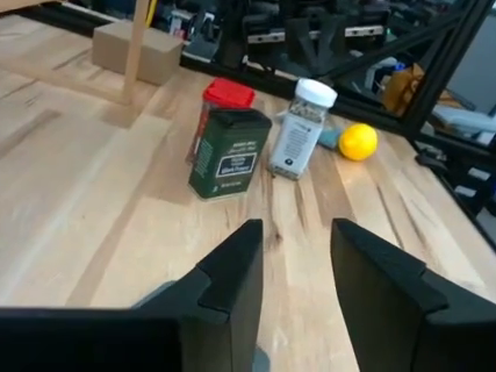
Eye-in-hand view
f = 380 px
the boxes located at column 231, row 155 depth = 0.348 metres
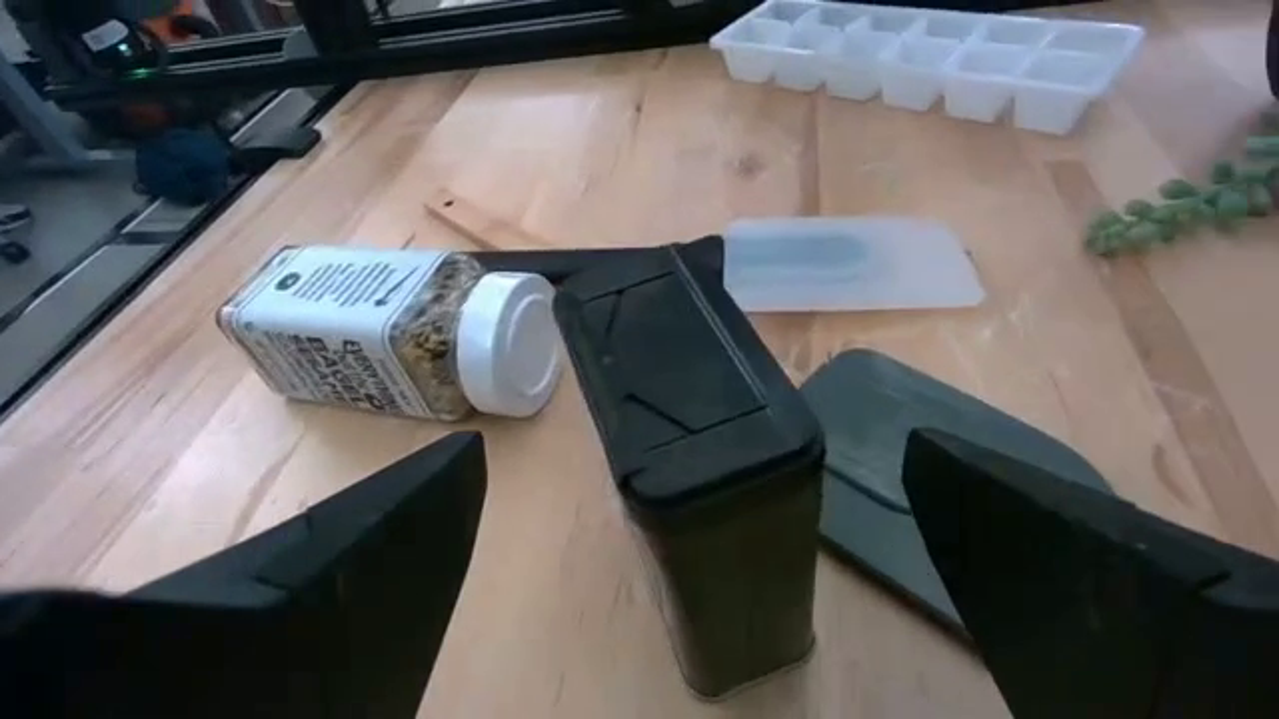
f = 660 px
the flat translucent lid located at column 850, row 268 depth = 0.227 metres
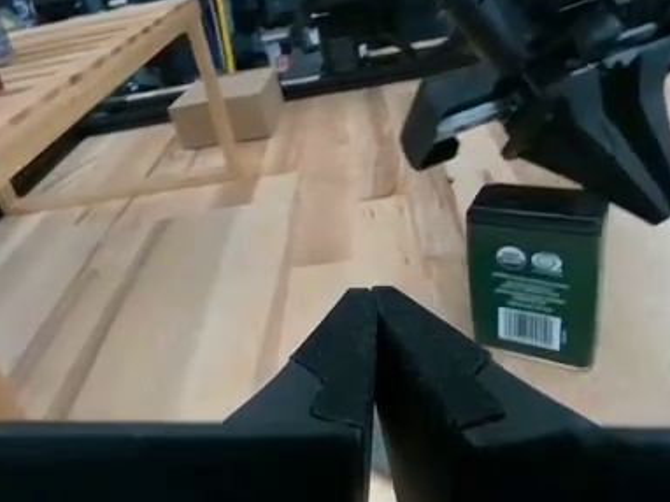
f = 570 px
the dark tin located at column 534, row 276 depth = 0.269 metres
